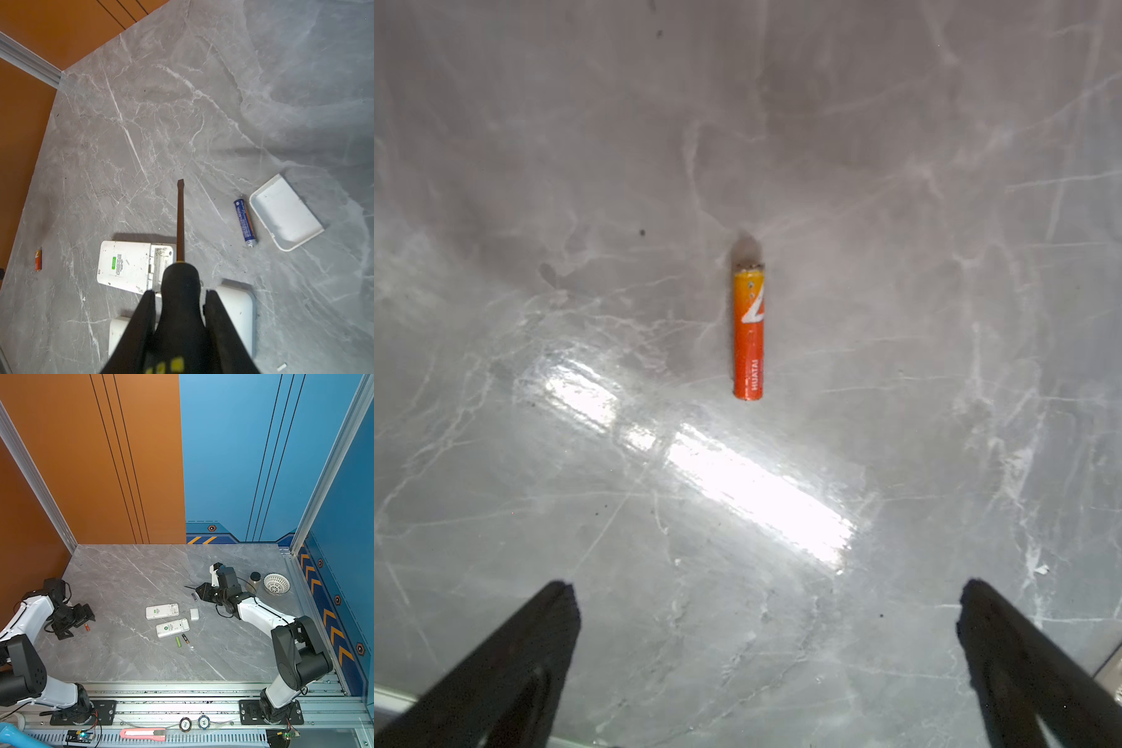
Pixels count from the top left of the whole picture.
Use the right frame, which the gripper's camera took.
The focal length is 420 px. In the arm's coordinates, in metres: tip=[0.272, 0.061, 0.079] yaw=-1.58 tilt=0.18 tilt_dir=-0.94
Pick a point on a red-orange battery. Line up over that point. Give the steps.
Red-orange battery: pixel (748, 333)
Spot straight below the gripper: (738, 441)
Offset right in the image ≈ 0.004 m
Offset up in the image ≈ 0.042 m
Image right, in the arm's axes = (cos(yaw), sin(yaw)) = (cos(-1.58), sin(-1.58)) = (-0.009, -1.000)
Image up, in the arm's axes = (-sin(yaw), cos(yaw)) = (1.000, -0.009)
Move = offset right × image right + offset up × image up = 0.004 × (-0.009, -1.000) + 0.042 × (1.000, -0.009) = (0.042, -0.004) m
Target = tip + move = (0.272, 0.061) + (0.042, -0.004) = (0.314, 0.057) m
Length of the move = √(0.042² + (-0.004)²) = 0.042 m
Lined up already (within 0.02 m)? 0.042 ≥ 0.02, so no
